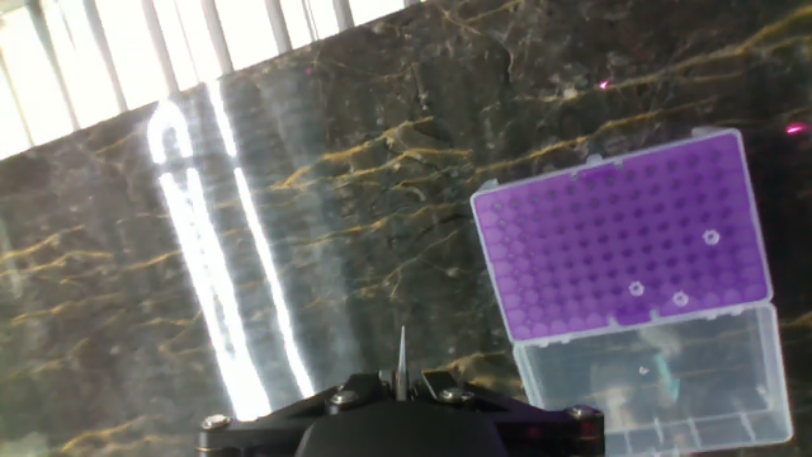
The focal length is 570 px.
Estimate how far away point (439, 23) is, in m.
0.312
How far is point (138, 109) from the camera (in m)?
0.365
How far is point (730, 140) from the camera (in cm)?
25.3
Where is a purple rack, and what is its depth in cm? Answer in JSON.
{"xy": [622, 239], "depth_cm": 27.2}
